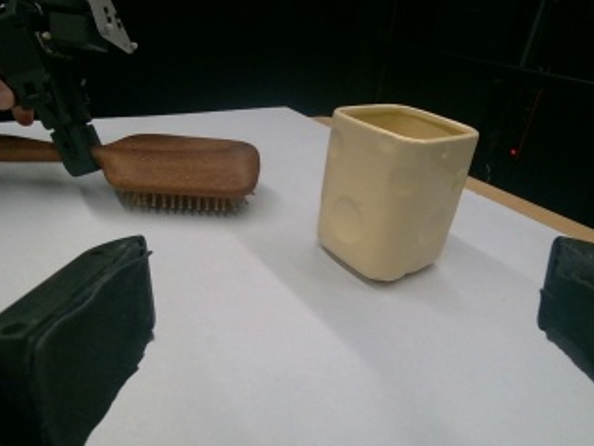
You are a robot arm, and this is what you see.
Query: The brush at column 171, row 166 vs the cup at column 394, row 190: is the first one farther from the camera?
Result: Yep.
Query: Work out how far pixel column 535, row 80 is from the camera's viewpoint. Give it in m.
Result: 1.020
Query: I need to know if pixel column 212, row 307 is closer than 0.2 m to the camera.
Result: Nope.
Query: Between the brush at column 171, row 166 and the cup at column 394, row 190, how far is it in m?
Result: 0.195
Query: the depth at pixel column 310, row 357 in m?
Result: 0.227
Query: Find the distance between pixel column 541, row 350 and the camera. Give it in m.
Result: 0.248
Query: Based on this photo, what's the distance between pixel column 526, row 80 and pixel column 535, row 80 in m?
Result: 0.026
